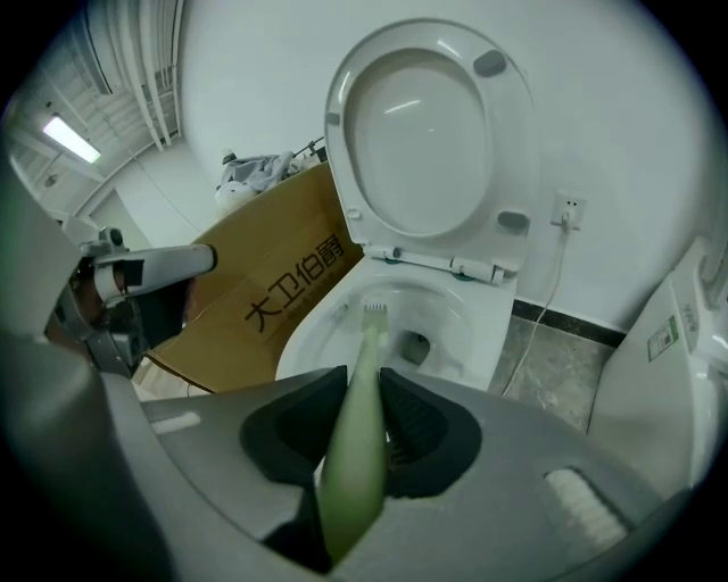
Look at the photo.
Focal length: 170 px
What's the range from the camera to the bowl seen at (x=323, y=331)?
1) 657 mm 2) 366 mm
2) 366 mm
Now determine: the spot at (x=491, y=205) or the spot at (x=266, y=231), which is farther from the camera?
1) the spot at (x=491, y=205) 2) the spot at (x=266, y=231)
2) the spot at (x=266, y=231)
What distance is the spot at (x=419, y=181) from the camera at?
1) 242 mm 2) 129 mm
1) 242 mm
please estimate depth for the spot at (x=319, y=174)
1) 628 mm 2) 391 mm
2) 391 mm
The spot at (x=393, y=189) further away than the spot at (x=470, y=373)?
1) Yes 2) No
1) Yes
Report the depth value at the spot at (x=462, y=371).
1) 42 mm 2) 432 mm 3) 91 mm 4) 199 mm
4) 199 mm
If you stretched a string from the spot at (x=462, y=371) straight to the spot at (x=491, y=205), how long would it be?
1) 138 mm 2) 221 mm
2) 221 mm
